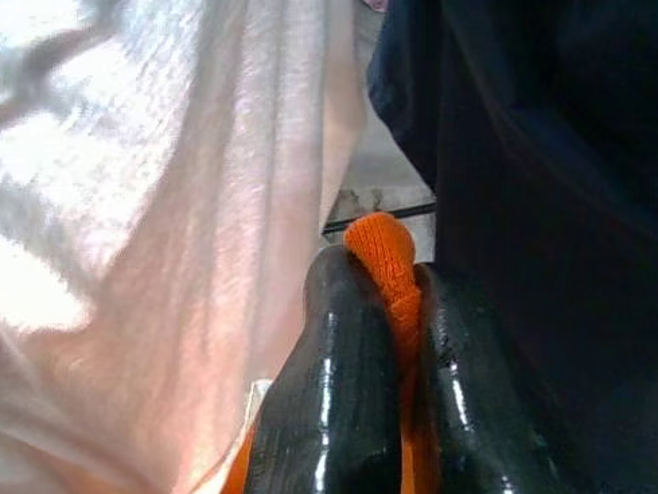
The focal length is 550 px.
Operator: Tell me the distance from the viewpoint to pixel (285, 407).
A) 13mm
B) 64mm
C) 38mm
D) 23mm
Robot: B) 64mm
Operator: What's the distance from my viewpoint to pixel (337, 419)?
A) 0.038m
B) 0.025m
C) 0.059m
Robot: C) 0.059m
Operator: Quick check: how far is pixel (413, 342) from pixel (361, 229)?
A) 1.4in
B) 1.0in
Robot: B) 1.0in
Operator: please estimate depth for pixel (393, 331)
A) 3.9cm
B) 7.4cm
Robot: B) 7.4cm
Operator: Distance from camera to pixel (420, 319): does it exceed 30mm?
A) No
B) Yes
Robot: B) Yes
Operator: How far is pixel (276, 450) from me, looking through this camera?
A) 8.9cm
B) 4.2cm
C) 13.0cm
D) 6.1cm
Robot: D) 6.1cm
